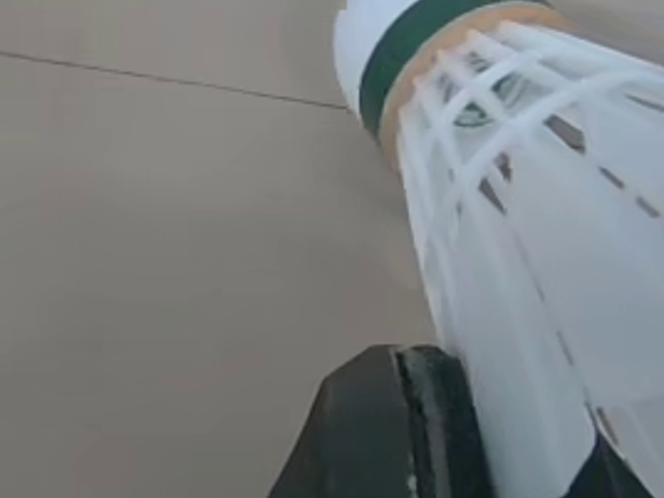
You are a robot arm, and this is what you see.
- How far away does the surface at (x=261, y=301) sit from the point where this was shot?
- Approx. 0.106 meters.
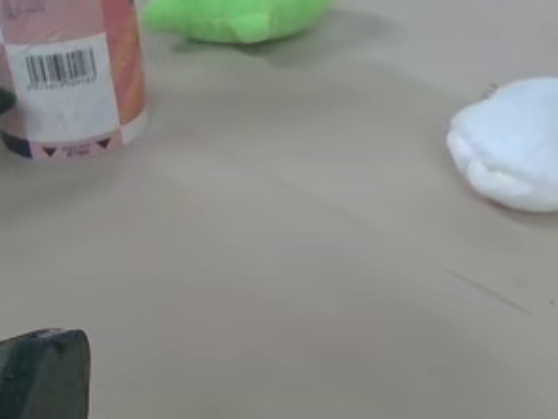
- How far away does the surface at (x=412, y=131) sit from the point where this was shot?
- Approx. 0.327 meters.
